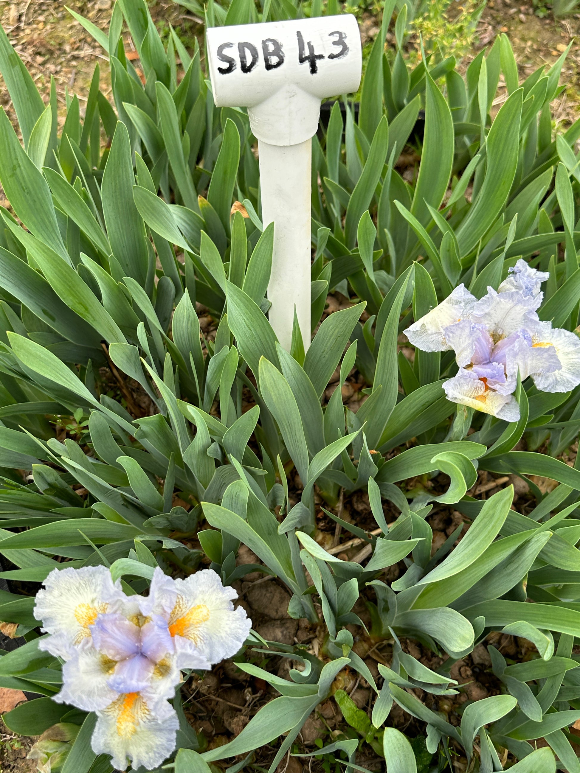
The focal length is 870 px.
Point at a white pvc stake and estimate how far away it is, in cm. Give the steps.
Location: (285, 130)
Edge pixels: (285, 23), (288, 350)
Size in pixels = √((288 − 285)² + (350 − 23)²) = 327 px
True size ≈ 15.0 cm
Distance = focal length × true size ÷ size in pixels = 870 × 15.0 ÷ 327 = 39.9 cm
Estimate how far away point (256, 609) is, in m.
0.512
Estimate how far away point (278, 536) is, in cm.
43.1
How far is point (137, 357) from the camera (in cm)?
45.8
